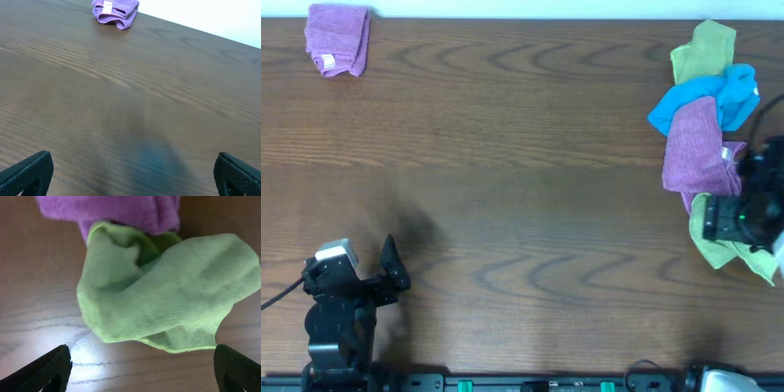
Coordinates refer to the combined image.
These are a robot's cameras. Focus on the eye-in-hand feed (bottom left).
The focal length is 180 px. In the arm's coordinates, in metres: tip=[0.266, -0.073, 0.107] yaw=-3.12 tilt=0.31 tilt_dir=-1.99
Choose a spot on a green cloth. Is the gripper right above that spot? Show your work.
Green cloth: pixel (168, 299)
Where the gripper would land: (132, 330)
Offset right in the image ≈ 0.029 m
Offset up in the image ≈ 0.022 m
Image right, in the arm's axes = (cos(yaw), sin(yaw)) = (cos(-3.12), sin(-3.12)) = (-1.000, -0.022)
Image up, in the arm's axes = (-sin(yaw), cos(yaw)) = (0.022, -1.000)
Move = offset right × image right + offset up × image up = 0.029 × (-1.000, -0.022) + 0.022 × (0.022, -1.000) = (-0.029, -0.023) m
Goal = tip + move = (0.266, -0.073) + (-0.029, -0.023) = (0.237, -0.096) m
Distance to move = √((-0.029)² + (-0.023)²) = 0.037 m
Lined up (within 0.02 m)? 0.037 ≥ 0.02, so no
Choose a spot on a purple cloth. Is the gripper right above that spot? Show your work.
Purple cloth: pixel (114, 209)
Where the gripper would land: (132, 330)
Offset right in the image ≈ -0.013 m
Offset up in the image ≈ 0.098 m
Image right, in the arm's axes = (cos(yaw), sin(yaw)) = (cos(-3.12), sin(-3.12)) = (-1.000, -0.022)
Image up, in the arm's axes = (-sin(yaw), cos(yaw)) = (0.022, -1.000)
Move = offset right × image right + offset up × image up = -0.013 × (-1.000, -0.022) + 0.098 × (0.022, -1.000) = (0.015, -0.098) m
Goal = tip + move = (0.266, -0.073) + (0.015, -0.098) = (0.281, -0.171) m
Distance to move = √(0.015² + (-0.098)²) = 0.099 m
Lined up (within 0.02 m)? 0.099 ≥ 0.02, so no
